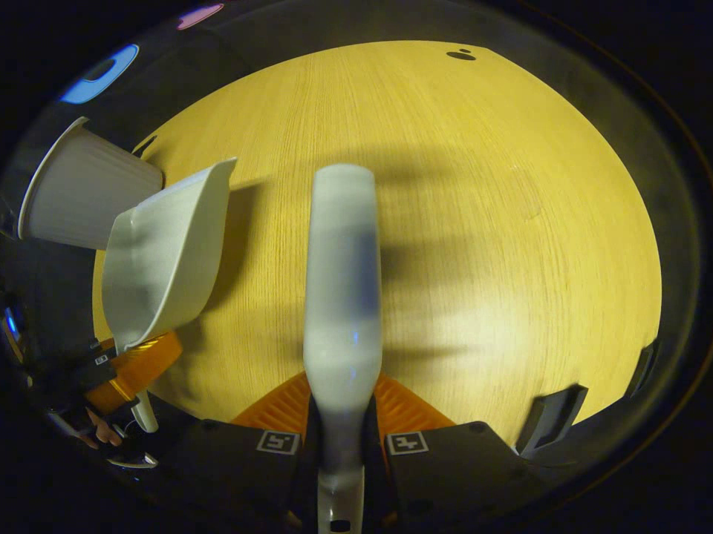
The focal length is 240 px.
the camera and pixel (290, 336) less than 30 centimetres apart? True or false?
True.
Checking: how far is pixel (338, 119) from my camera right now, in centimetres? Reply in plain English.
Pixel (338, 119) appears at a camera distance of 21.0 centimetres.
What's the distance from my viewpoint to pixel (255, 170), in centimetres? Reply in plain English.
Along the camera's viewing axis, pixel (255, 170) is 22.4 centimetres out.
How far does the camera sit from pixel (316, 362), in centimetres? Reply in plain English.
Pixel (316, 362) sits 9.3 centimetres from the camera.
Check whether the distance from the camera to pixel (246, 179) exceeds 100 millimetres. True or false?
True.
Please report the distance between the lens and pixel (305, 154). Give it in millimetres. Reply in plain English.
Pixel (305, 154) sits 209 millimetres from the camera.
